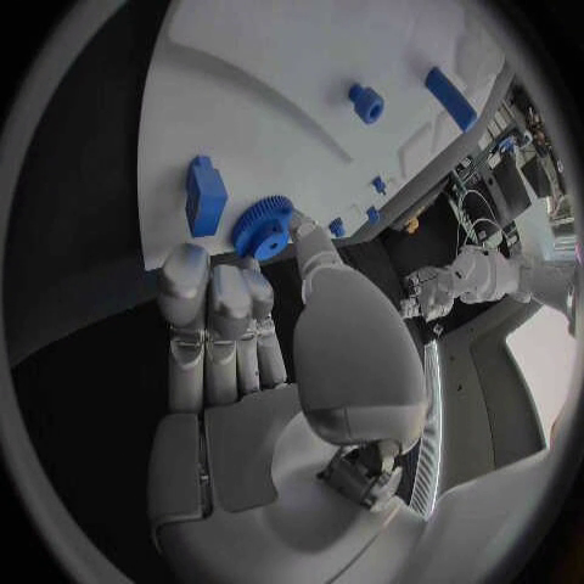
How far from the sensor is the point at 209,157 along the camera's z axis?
6.5 cm

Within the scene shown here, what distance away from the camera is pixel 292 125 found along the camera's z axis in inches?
2.80

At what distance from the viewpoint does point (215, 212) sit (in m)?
0.062

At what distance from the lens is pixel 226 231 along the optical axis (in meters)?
0.123

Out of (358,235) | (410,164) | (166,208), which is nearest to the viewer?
(166,208)

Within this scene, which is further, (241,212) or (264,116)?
(241,212)

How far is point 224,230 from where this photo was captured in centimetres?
12.1

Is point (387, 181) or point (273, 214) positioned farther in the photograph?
point (387, 181)

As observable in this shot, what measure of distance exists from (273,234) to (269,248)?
0.056ft

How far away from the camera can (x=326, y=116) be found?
7.0 centimetres

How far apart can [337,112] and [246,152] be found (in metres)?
0.055

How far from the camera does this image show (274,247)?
14.5 cm

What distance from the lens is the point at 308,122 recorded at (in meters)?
0.072

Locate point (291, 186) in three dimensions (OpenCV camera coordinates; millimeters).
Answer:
(4, -65, 118)

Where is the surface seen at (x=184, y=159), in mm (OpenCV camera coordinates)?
(-48, -49, 59)

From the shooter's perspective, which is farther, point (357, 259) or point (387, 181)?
point (357, 259)

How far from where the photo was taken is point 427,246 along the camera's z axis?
6.793ft

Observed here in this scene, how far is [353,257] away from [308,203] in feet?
4.573

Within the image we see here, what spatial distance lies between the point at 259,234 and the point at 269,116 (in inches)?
2.92

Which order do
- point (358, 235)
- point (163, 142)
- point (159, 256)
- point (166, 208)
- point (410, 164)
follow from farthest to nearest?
point (358, 235), point (410, 164), point (159, 256), point (166, 208), point (163, 142)

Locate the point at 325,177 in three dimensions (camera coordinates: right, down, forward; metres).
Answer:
(0.033, -0.079, 0.127)

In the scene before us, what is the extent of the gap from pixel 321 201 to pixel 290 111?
0.104m

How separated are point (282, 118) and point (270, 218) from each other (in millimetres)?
64
